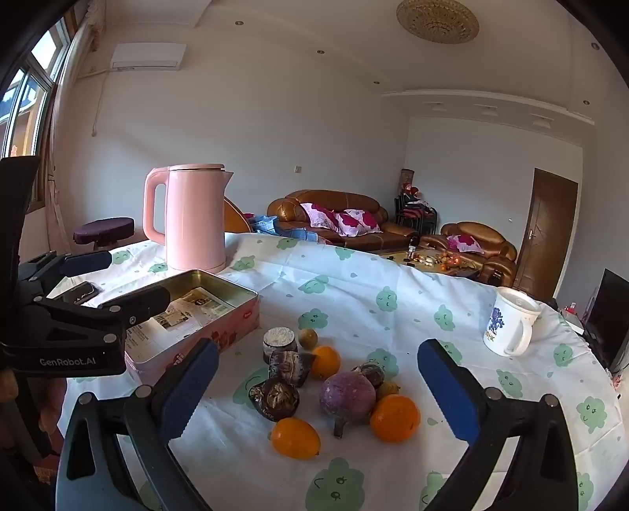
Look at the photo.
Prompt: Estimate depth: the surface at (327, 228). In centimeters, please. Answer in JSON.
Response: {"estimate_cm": 252.8}

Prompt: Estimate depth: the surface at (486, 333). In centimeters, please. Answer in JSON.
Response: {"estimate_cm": 34.1}

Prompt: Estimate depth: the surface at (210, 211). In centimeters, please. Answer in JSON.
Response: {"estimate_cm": 44.0}

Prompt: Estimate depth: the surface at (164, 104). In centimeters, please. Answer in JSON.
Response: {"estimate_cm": 163.3}

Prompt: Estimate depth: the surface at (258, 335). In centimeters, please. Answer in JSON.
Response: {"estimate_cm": 31.6}

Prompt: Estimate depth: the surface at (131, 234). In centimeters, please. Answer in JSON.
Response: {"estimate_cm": 157.2}

